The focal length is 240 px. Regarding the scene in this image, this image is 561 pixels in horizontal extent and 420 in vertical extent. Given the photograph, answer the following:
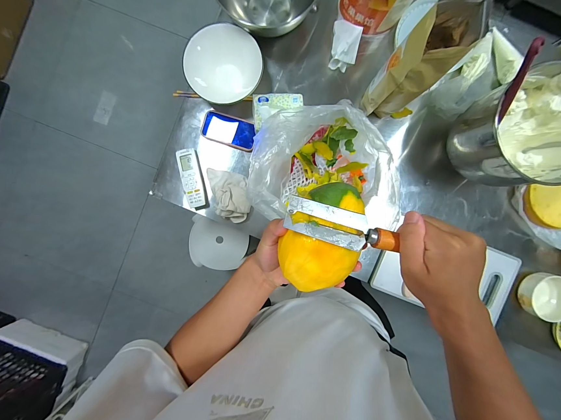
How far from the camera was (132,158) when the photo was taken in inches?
62.24

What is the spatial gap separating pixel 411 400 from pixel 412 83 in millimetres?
532

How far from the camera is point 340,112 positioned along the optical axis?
435 mm

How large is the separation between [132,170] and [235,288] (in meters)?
1.590

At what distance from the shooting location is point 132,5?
152.5cm

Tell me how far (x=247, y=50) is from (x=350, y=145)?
0.362 m

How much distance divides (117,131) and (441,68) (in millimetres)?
1803

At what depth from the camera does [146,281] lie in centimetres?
162.3

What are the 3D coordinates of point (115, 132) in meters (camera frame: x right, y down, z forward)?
(-1.098, -0.515, 1.570)

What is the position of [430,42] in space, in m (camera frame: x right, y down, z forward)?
(0.311, -0.349, 0.491)

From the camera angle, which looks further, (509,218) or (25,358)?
(25,358)

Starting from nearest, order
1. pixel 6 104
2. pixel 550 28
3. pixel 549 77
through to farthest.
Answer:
1. pixel 549 77
2. pixel 550 28
3. pixel 6 104

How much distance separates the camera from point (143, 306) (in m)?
1.652

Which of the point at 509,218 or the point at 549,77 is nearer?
the point at 549,77

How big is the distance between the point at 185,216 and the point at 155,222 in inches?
7.32

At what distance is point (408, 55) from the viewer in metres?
0.428

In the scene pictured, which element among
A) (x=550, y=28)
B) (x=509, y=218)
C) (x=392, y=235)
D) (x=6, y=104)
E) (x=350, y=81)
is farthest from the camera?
(x=6, y=104)

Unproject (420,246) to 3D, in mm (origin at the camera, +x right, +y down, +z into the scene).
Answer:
(142, 37, 241)

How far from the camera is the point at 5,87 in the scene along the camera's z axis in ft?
5.151

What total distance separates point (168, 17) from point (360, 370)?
6.840 feet

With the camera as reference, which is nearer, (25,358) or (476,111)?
(476,111)

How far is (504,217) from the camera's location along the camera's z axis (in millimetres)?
669

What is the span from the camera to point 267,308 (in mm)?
463
